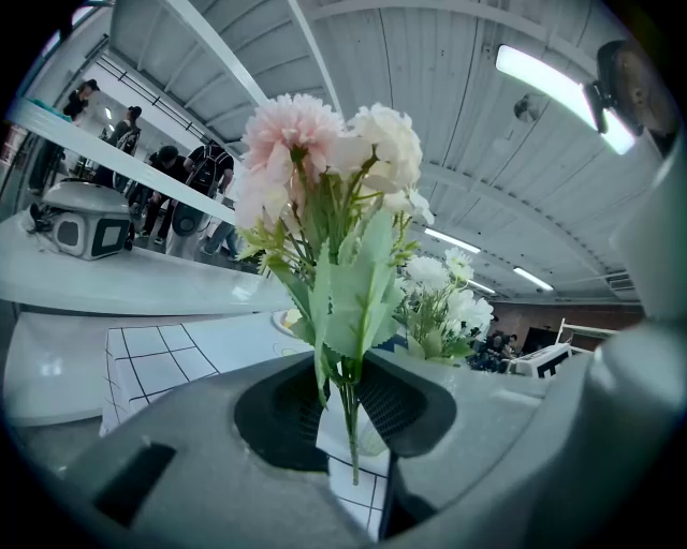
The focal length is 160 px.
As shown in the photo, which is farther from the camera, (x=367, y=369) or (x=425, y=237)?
(x=425, y=237)

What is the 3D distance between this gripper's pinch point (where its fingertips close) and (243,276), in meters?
1.440

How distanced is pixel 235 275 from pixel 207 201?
0.915 meters

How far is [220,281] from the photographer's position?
33.78 inches

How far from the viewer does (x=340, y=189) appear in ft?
0.267

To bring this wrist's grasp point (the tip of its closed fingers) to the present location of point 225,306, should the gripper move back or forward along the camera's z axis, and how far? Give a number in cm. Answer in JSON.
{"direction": "forward", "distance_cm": 51.2}

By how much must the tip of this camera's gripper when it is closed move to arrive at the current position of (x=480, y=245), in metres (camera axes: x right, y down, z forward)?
(3.207, -0.656, 3.021)

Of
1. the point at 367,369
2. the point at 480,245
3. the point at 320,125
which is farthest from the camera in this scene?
the point at 480,245

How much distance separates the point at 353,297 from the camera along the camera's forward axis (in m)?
0.082

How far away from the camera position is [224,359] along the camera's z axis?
23.3cm

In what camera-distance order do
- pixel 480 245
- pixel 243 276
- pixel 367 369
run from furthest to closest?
pixel 480 245
pixel 243 276
pixel 367 369

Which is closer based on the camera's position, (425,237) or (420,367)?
(420,367)

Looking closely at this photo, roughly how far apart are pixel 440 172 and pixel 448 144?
0.423 metres

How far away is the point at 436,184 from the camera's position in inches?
87.96

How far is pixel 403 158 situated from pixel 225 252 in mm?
4111

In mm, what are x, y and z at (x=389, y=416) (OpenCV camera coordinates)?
(23, 76, 65)

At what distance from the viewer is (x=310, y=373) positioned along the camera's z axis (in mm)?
80

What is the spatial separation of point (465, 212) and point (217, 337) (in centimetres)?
354.6

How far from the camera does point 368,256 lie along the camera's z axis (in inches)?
3.04

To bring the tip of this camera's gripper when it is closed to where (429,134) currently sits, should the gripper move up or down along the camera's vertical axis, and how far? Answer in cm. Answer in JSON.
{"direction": "up", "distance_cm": 169.1}

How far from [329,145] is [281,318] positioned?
18.90 inches

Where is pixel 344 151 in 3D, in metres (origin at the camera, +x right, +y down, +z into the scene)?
(0.000, -0.061, 0.072)

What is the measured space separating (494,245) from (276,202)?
14.363 ft

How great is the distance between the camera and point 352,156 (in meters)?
0.073

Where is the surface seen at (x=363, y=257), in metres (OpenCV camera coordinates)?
(0.009, -0.006, 0.077)

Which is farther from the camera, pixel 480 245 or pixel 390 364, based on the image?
pixel 480 245

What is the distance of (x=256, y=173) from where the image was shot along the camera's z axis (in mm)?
80
